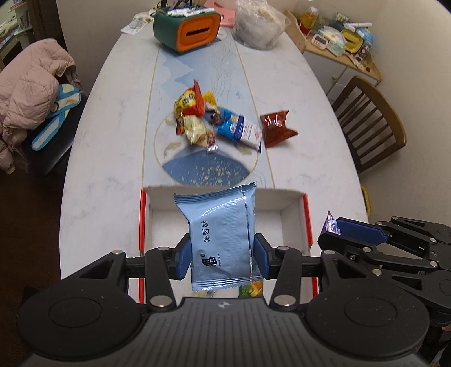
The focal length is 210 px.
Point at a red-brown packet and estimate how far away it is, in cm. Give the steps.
Pixel: (276, 128)
Endpoints: (272, 112), (282, 142)
Size in pixels = √((282 − 272)² + (142 − 112)²) = 32 px
True size ≈ 7.9 cm
Depth = focal length × true size ÷ size in pixels = 210 × 7.9 ÷ 32 = 51.8 cm
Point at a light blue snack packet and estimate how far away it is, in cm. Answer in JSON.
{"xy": [222, 234], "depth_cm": 14.7}
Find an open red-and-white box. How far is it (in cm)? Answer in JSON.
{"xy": [290, 201], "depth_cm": 40.4}
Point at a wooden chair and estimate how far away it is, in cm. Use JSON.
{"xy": [372, 121], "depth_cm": 91.8}
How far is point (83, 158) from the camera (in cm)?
41.0
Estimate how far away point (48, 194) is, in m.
1.035
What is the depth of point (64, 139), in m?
0.718
